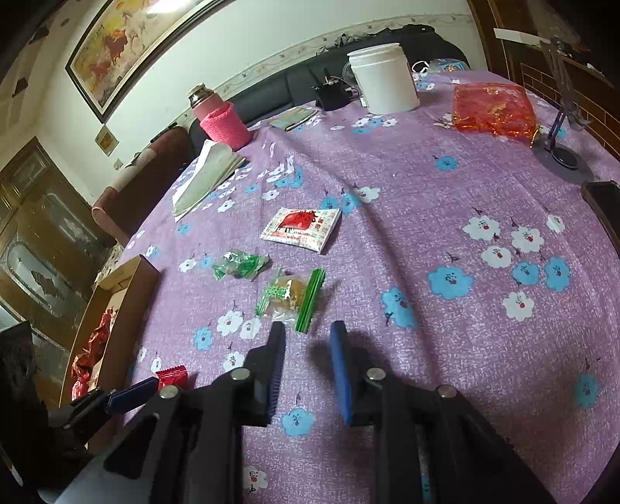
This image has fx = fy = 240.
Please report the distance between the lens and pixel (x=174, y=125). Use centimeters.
Close to 144.6 cm.
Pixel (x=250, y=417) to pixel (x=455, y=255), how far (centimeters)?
I get 13.9 cm.
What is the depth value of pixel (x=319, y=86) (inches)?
Its depth is about 14.3 in.
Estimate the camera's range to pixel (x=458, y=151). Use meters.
About 0.177 m.
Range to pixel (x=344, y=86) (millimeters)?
Pixel (x=344, y=86) sits about 362 mm away.
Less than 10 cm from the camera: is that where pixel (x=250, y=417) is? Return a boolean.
true
